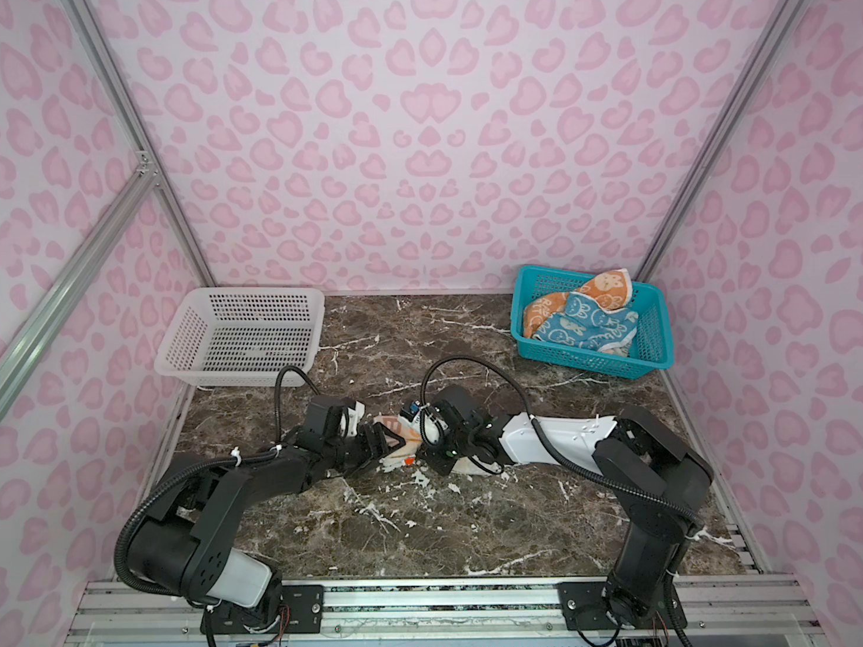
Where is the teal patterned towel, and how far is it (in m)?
(582, 322), 1.110 m
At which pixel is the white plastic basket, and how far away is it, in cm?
(211, 336), 112.7 cm
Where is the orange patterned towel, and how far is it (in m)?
(609, 290), 1.093 m
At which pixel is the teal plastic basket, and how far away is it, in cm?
(653, 347), 101.8 cm
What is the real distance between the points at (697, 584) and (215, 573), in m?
0.812
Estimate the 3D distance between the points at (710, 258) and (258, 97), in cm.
102.5
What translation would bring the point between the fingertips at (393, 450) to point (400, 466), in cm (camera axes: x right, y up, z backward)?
1.4, -3.5, -1.4
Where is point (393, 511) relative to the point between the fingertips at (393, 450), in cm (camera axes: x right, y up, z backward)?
0.2, -10.8, 3.8
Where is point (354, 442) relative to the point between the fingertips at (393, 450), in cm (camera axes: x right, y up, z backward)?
-7.0, 3.8, 8.3
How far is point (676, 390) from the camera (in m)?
1.075
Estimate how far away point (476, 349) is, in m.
1.110
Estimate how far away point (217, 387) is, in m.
1.044
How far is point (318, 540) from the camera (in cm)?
82.5
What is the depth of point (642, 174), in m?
0.999
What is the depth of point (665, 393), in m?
1.031
